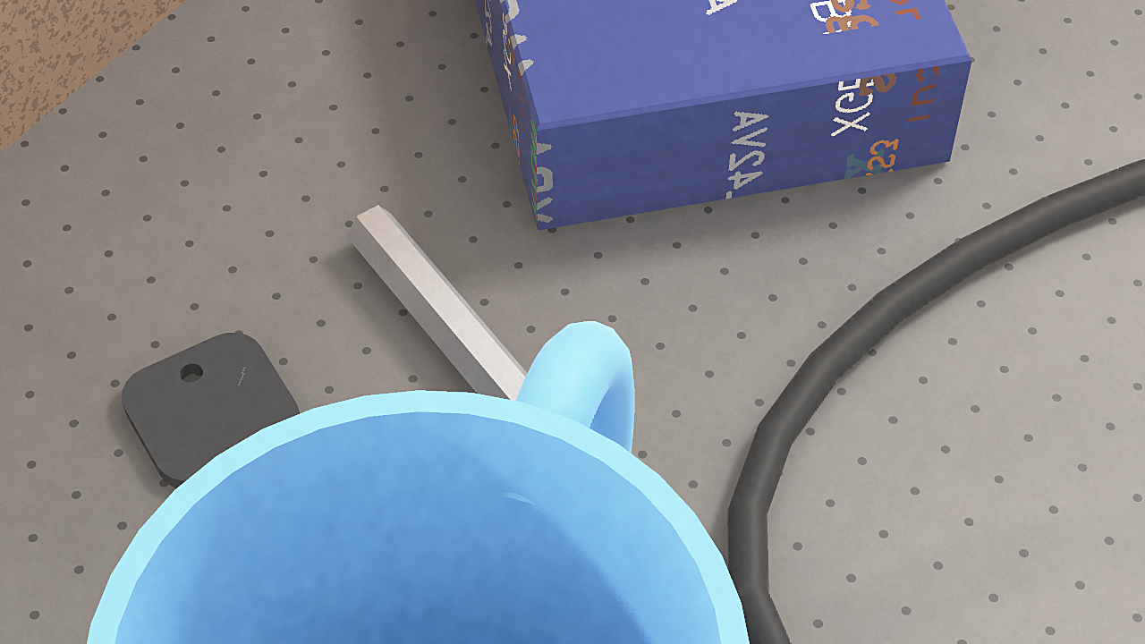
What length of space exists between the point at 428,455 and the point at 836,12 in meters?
0.163

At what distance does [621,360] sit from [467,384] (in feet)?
0.316

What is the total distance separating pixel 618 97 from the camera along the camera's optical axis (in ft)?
1.235

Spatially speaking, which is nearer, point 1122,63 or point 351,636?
point 351,636

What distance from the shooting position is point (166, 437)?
14.34 inches

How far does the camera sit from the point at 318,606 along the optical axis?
27.8 cm

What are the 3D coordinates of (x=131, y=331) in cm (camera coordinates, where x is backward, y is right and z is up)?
(-38.1, -7.8, -0.2)

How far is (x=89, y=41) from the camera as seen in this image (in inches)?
16.20

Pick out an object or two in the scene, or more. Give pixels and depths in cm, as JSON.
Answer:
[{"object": "key", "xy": [205, 404], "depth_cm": 36.8}]

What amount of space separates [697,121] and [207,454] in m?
0.102

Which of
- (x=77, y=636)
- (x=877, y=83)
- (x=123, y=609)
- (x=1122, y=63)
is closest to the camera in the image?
(x=123, y=609)

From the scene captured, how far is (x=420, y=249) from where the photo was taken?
0.386 m

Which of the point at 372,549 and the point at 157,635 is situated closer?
the point at 157,635

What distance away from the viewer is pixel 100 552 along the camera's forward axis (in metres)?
0.354

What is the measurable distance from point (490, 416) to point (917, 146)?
17.2 centimetres

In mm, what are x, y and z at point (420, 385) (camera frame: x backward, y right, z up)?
(-375, -26, -11)

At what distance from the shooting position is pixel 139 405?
0.368 metres

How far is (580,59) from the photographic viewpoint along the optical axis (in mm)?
382
